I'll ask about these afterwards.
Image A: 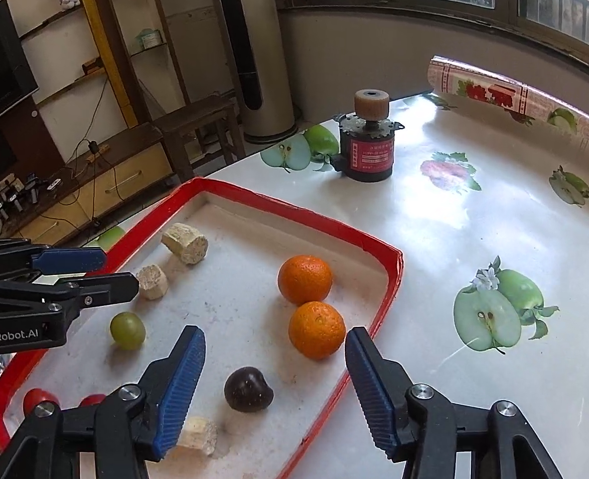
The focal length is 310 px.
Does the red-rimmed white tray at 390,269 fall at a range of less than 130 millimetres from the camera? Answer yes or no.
no

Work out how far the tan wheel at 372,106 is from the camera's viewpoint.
259 millimetres

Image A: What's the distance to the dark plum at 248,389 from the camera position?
152 millimetres

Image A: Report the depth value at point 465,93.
360 millimetres

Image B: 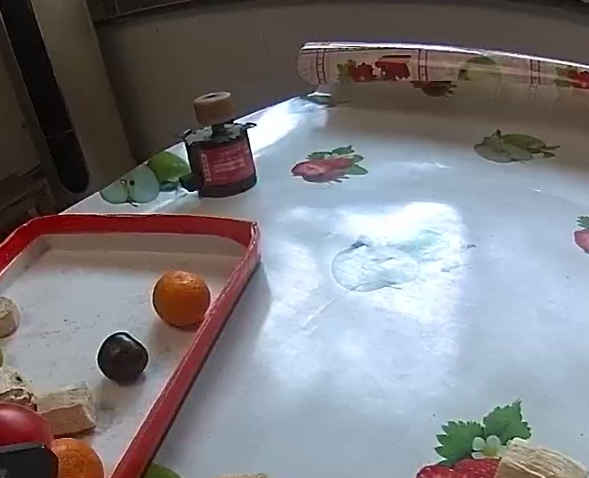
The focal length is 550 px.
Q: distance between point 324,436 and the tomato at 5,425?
146 millimetres

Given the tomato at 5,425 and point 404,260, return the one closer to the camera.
the tomato at 5,425

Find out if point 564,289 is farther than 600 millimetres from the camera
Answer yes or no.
no

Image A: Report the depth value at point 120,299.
161 millimetres

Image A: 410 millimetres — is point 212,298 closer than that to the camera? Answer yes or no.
yes

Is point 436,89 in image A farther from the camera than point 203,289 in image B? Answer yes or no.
yes

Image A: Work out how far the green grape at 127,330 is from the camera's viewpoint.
181 millimetres

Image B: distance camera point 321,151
567 millimetres

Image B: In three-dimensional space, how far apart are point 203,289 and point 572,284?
238 millimetres

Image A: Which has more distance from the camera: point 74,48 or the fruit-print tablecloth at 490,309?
point 74,48

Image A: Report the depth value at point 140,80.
1545 millimetres

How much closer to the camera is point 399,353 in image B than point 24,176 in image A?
1083 millimetres

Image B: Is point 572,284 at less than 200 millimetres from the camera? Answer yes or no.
no

